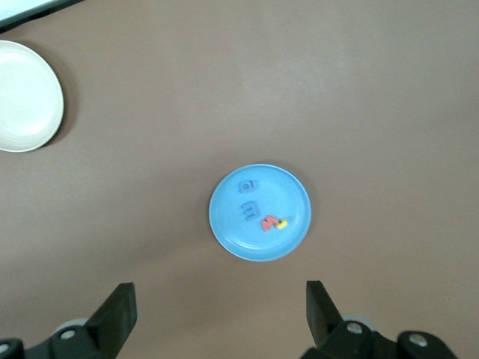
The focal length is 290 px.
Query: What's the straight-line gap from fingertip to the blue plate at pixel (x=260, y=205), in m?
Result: 0.423
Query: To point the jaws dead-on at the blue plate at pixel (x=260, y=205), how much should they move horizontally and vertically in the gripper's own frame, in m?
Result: 0.053 to the right, 0.038 down
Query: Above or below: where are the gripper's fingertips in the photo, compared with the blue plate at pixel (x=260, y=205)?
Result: below
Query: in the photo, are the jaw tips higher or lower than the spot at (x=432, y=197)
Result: lower
